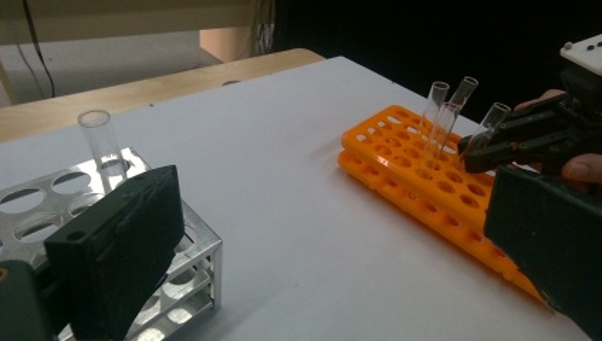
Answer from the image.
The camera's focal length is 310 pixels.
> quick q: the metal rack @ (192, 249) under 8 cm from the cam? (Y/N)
N
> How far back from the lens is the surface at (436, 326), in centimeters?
22.9 cm
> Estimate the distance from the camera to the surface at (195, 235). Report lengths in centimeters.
16.6 cm
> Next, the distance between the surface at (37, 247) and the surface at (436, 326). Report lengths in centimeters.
25.4 cm
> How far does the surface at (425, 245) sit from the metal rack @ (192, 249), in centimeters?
21.6 cm
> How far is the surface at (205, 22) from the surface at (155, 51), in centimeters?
68.9 cm
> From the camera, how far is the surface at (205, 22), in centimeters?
157.0 cm
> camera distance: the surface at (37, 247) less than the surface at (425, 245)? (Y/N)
Y
